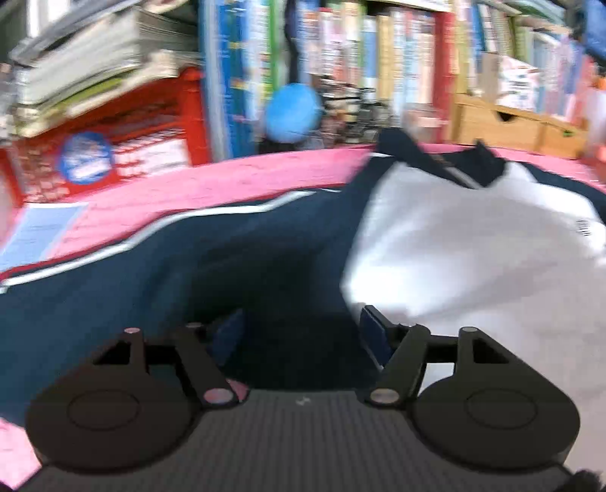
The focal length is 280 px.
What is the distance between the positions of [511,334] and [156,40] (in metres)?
0.390

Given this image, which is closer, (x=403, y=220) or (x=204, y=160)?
(x=403, y=220)

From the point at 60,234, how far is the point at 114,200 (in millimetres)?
81

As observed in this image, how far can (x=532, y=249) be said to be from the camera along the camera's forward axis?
182mm

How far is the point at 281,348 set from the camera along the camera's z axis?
14.1cm

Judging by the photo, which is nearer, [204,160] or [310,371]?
[310,371]

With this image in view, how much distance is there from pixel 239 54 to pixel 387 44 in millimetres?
213

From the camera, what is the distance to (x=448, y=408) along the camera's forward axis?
0.050 m

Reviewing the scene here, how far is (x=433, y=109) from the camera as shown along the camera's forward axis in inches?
14.15

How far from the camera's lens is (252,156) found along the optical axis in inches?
13.63

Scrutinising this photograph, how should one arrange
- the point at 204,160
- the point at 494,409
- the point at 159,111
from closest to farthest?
the point at 494,409 < the point at 159,111 < the point at 204,160

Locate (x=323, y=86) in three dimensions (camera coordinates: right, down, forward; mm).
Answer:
(28, -212, 334)

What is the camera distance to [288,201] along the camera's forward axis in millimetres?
228

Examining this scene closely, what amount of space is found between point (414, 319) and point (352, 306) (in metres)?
0.037

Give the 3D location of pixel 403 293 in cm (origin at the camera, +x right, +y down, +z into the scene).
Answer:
(6.0, 2.8, 16.0)

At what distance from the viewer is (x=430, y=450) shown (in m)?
0.040

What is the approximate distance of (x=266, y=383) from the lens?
0.127m

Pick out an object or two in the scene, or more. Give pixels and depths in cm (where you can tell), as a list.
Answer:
- pink table (235,182): 28.8 cm
- bookshelf (341,57): 31.7 cm
- sleeve (114,295)
- navy-and-white jacket (455,242): 18.8 cm
